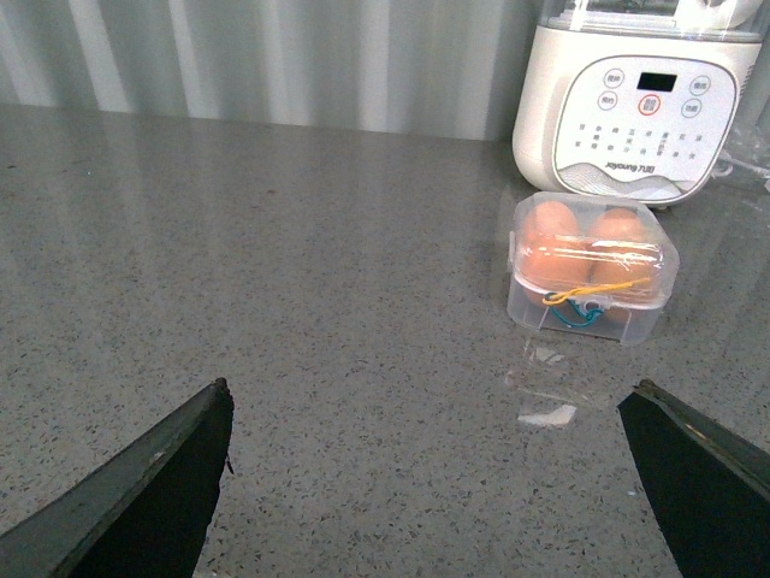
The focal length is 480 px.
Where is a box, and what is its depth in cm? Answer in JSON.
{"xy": [593, 267], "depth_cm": 30.0}
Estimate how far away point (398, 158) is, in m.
0.645
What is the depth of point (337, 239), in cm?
43.0
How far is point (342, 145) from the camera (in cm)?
68.7
